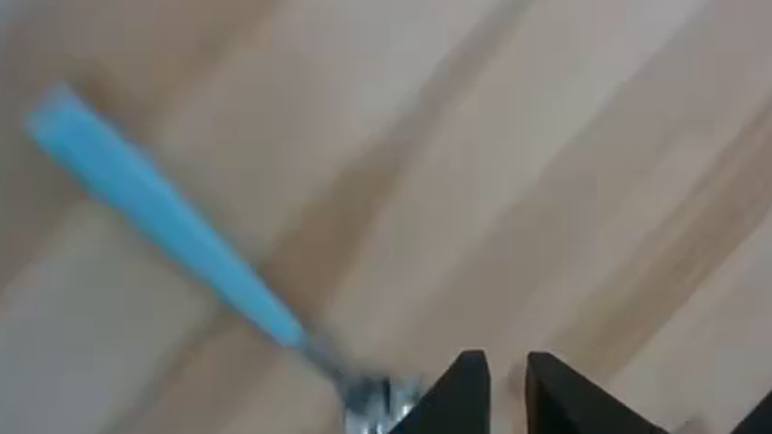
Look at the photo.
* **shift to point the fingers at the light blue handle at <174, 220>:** 8.8 centimeters left / 1.2 centimeters up
